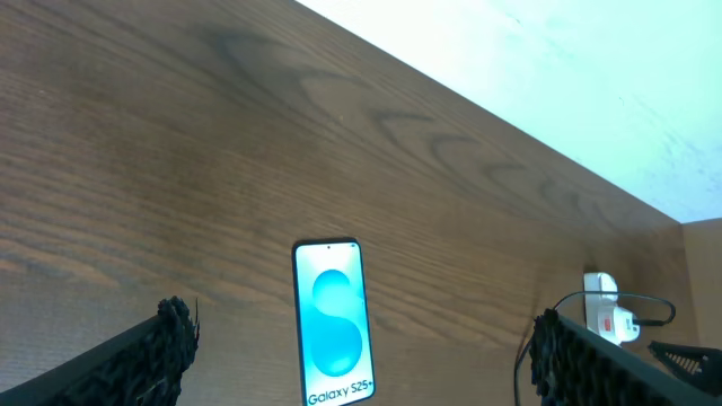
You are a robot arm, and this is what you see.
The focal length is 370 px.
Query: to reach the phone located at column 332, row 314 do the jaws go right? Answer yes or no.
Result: no
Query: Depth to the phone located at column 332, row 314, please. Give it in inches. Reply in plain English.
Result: About 14.3 inches.
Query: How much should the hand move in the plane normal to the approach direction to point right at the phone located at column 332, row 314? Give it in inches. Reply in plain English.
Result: You'd move 1.2 inches to the left and 7.3 inches down.
